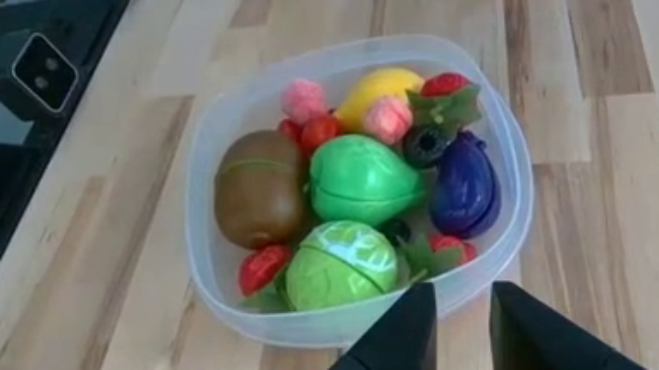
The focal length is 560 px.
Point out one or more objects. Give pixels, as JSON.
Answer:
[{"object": "clear round plastic tupperware", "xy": [227, 286]}]

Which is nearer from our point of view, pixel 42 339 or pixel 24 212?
pixel 42 339

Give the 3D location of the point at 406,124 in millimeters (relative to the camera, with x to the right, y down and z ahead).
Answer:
(41, -31, 292)

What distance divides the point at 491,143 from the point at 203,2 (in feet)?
0.952

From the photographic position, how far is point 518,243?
0.887 ft

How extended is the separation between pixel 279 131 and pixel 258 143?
0.020 metres

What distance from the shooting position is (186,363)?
0.980 feet

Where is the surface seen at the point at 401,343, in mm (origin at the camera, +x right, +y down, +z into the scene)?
(10, 22, 77)

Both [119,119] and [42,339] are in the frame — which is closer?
[42,339]

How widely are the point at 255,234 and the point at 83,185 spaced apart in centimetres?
16.1

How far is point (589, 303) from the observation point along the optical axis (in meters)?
0.255

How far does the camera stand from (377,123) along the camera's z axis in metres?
0.292

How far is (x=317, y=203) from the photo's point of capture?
11.58 inches

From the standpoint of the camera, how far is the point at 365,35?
416 mm

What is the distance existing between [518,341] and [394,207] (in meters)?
0.204

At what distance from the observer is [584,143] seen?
0.309 metres

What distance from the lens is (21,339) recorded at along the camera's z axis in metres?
0.338

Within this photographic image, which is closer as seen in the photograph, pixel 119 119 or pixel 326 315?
pixel 326 315
